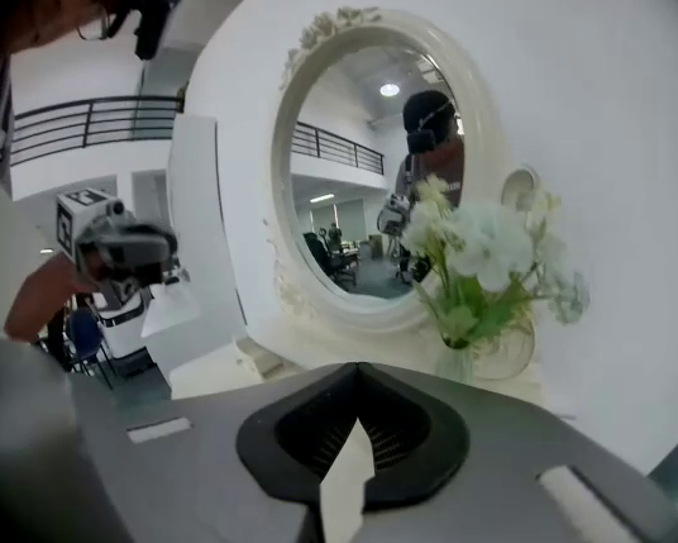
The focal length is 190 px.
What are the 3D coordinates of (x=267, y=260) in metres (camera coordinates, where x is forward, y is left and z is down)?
(0.677, 0.258, -0.040)

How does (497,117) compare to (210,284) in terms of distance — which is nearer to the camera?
(497,117)

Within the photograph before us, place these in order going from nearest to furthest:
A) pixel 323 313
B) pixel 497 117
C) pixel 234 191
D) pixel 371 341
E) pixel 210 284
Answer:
pixel 497 117, pixel 371 341, pixel 323 313, pixel 234 191, pixel 210 284

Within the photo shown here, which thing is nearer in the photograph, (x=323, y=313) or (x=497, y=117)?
(x=497, y=117)

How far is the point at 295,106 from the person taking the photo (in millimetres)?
420

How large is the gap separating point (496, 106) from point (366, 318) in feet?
1.384

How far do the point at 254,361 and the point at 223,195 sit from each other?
912 mm

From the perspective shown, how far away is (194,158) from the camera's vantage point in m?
0.875

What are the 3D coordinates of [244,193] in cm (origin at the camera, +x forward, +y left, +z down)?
(71.7, 39.0, -31.5)

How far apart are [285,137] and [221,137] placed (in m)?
0.714

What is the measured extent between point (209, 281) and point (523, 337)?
1324 millimetres

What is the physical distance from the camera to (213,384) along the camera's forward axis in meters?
0.449

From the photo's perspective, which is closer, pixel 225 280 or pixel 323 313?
pixel 323 313

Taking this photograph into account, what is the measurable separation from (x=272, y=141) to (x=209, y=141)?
84.8 centimetres

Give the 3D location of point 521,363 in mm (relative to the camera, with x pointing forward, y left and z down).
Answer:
(208, -284, 152)

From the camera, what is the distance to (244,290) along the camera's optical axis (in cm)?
101.1

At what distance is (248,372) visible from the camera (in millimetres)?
482

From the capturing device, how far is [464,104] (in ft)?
0.559

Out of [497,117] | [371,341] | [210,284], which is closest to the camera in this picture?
[497,117]

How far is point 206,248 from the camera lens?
39.47 inches

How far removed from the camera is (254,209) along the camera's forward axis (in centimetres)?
67.6

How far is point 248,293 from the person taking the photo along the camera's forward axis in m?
0.974

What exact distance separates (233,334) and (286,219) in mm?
991
